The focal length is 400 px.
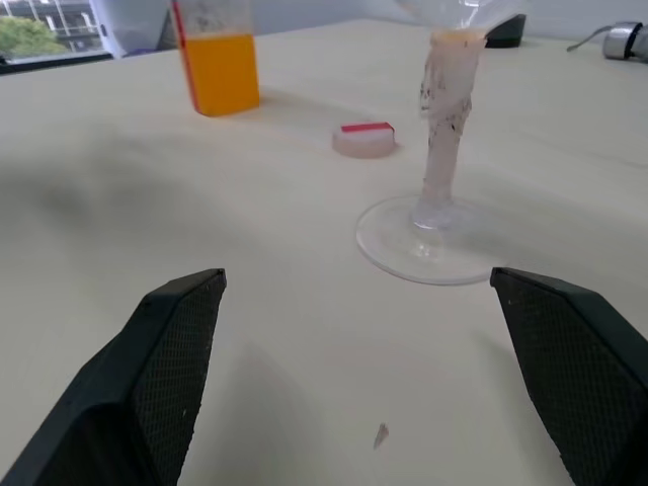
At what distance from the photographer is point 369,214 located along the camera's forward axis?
186mm

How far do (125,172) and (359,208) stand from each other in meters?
0.157

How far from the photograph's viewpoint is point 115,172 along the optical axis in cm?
25.3

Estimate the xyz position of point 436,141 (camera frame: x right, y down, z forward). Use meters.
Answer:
(0.045, -0.038, 0.149)

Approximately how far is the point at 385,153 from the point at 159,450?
214 mm

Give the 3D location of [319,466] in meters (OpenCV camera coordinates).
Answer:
(0.000, 0.054, 0.096)

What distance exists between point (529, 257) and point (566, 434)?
97mm

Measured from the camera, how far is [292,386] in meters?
0.114

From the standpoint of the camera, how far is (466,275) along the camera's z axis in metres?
0.149

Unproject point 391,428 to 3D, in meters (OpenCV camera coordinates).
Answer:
(0.019, 0.048, 0.103)

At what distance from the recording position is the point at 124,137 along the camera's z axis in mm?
310

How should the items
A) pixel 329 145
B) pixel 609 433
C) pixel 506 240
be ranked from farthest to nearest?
pixel 329 145
pixel 506 240
pixel 609 433

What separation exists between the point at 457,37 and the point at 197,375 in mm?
119

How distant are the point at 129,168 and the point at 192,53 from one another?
0.108 m

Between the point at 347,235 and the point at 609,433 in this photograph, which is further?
the point at 347,235

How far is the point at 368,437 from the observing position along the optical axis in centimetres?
10.2

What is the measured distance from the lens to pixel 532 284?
0.282 feet

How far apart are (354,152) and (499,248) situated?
0.375 feet

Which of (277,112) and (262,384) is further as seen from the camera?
(277,112)

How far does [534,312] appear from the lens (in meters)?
0.084

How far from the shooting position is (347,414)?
107mm

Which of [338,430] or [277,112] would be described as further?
[277,112]

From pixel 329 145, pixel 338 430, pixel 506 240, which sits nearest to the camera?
pixel 338 430
